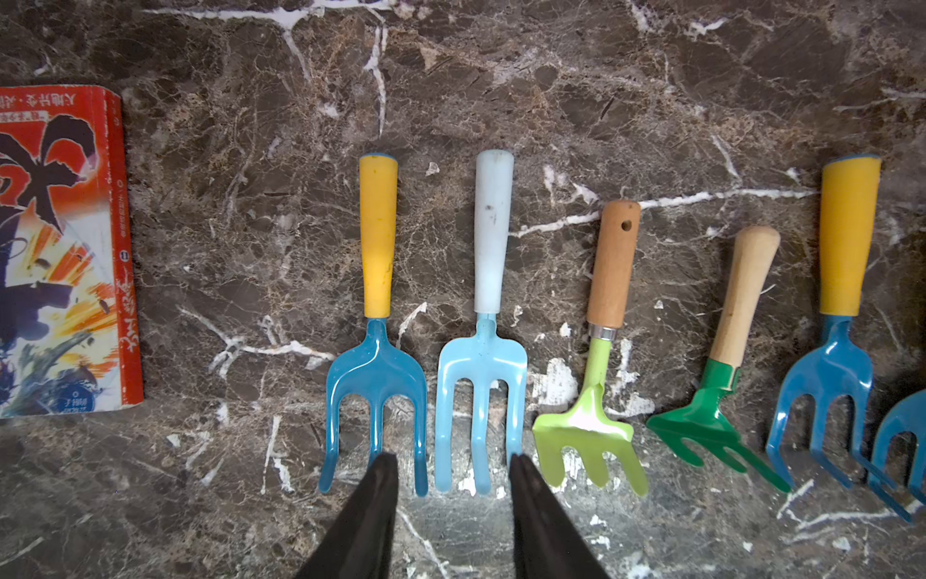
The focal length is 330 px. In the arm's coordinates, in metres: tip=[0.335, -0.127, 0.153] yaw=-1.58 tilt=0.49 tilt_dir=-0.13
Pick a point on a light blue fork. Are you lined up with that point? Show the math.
Light blue fork: at (483, 358)
Where the gripper would land: (440, 369)
Offset right in the image ≈ 0.031 m
Offset up in the image ≈ 0.006 m
Image right, in the arm's axes = (cos(yaw), sin(yaw)) = (cos(-1.58), sin(-1.58)) = (-0.009, -1.000)
Image up, in the arm's axes = (-sin(yaw), cos(yaw)) = (1.000, -0.009)
Move = offset right × image right + offset up × image up = 0.031 × (-0.009, -1.000) + 0.006 × (1.000, -0.009) = (0.006, -0.031) m
Goal = tip + move = (0.335, -0.127) + (0.006, -0.031) = (0.341, -0.158) m
Length of the move = √(0.006² + (-0.031)²) = 0.032 m
Lined up (within 0.02 m)? 0.032 ≥ 0.02, so no
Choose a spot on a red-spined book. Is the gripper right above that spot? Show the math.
Red-spined book: at (69, 318)
Where the gripper would land: (440, 369)
Offset right in the image ≈ -0.247 m
Offset up in the image ≈ 0.036 m
Image right, in the arm's axes = (cos(yaw), sin(yaw)) = (cos(-1.58), sin(-1.58)) = (-0.009, -1.000)
Image up, in the arm's axes = (-sin(yaw), cos(yaw)) = (1.000, -0.009)
Move = offset right × image right + offset up × image up = -0.247 × (-0.009, -1.000) + 0.036 × (1.000, -0.009) = (0.038, 0.247) m
Goal = tip + move = (0.335, -0.127) + (0.038, 0.247) = (0.373, 0.120) m
Length of the move = √(0.038² + 0.247²) = 0.250 m
Lined up (within 0.02 m)? 0.250 ≥ 0.02, so no
